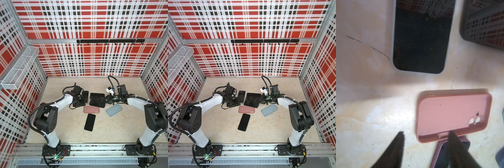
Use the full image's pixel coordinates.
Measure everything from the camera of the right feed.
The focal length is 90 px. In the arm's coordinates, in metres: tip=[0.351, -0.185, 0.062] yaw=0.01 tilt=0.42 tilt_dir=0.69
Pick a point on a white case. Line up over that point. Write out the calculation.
White case: pixel (420, 41)
Going straight down, the gripper lands at: (413, 111)
Offset right in the picture ≈ 0.009 m
Offset up in the picture ≈ 0.092 m
Picture right, in the arm's axes = (cos(yaw), sin(yaw)) = (cos(0.01), sin(0.01)) = (1.000, 0.010)
Picture up, in the arm's axes = (-sin(yaw), cos(yaw)) = (-0.010, 1.000)
Move = offset right × picture right + offset up × picture up = 0.009 × (1.000, 0.010) + 0.092 × (-0.010, 1.000) = (0.008, 0.092) m
Goal = tip + move = (0.351, -0.185) + (0.008, 0.092) = (0.359, -0.093) m
Length of the move = √(0.008² + 0.092²) = 0.092 m
Lined up already (within 0.02 m)? 0.092 ≥ 0.02, so no
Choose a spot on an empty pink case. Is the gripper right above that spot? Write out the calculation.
Empty pink case: pixel (449, 113)
Going straight down, the gripper lands at: (413, 111)
Offset right in the picture ≈ 0.066 m
Offset up in the picture ≈ -0.016 m
Picture right, in the arm's axes = (cos(yaw), sin(yaw)) = (cos(0.01), sin(0.01)) = (1.000, 0.010)
Picture up, in the arm's axes = (-sin(yaw), cos(yaw)) = (-0.010, 1.000)
Move = offset right × picture right + offset up × picture up = 0.066 × (1.000, 0.010) + (-0.016) × (-0.010, 1.000) = (0.066, -0.015) m
Goal = tip + move = (0.351, -0.185) + (0.066, -0.015) = (0.417, -0.200) m
Length of the move = √(0.066² + (-0.015)²) = 0.068 m
Lined up (within 0.02 m)? 0.068 ≥ 0.02, so no
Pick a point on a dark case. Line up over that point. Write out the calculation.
Dark case: pixel (497, 26)
Going straight down, the gripper lands at: (413, 111)
Offset right in the picture ≈ 0.135 m
Offset up in the picture ≈ 0.121 m
Picture right, in the arm's axes = (cos(yaw), sin(yaw)) = (cos(0.01), sin(0.01)) = (1.000, 0.010)
Picture up, in the arm's axes = (-sin(yaw), cos(yaw)) = (-0.010, 1.000)
Move = offset right × picture right + offset up × picture up = 0.135 × (1.000, 0.010) + 0.121 × (-0.010, 1.000) = (0.134, 0.122) m
Goal = tip + move = (0.351, -0.185) + (0.134, 0.122) = (0.485, -0.063) m
Length of the move = √(0.134² + 0.122²) = 0.181 m
Lined up already (within 0.02 m)? 0.181 ≥ 0.02, so no
